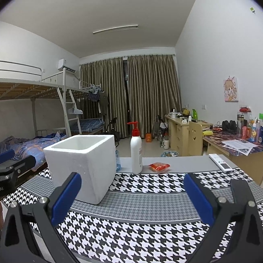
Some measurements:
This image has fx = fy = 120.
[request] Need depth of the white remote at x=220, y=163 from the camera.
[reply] The depth of the white remote at x=220, y=163 is 43 cm.
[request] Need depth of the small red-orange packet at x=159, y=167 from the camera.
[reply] The depth of the small red-orange packet at x=159, y=167 is 46 cm.
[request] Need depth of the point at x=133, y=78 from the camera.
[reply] The depth of the point at x=133, y=78 is 371 cm.
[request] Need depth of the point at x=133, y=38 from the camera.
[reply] The depth of the point at x=133, y=38 is 291 cm.
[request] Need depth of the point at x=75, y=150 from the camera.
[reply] The depth of the point at x=75, y=150 is 27 cm.
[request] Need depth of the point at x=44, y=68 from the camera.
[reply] The depth of the point at x=44, y=68 is 224 cm.
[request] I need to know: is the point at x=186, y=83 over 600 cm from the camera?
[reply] no
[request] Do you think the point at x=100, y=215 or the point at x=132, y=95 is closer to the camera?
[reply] Measured from the camera, the closer of the point at x=100, y=215 and the point at x=132, y=95 is the point at x=100, y=215.
